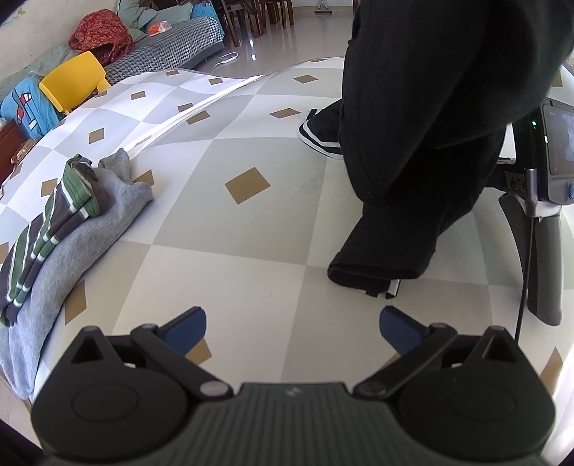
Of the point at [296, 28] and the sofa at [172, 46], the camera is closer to the sofa at [172, 46].
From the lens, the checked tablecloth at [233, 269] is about 238 mm away.
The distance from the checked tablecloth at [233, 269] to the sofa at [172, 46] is 1561 mm.
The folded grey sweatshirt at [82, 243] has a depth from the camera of 231 mm.
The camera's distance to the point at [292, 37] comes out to 1885 mm.
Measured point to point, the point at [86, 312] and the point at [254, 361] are 202 mm apart.
